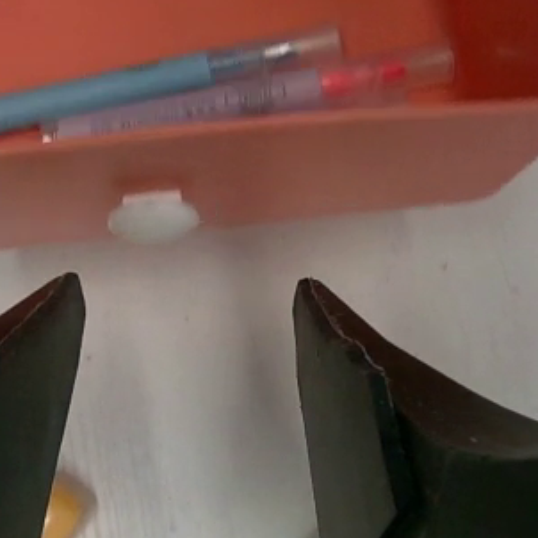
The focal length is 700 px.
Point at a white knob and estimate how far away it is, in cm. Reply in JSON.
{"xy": [150, 216], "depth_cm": 16.1}
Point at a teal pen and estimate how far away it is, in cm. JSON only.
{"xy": [4, 113], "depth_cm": 19.5}
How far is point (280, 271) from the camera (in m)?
0.266
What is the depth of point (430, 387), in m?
0.088
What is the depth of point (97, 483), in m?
0.247
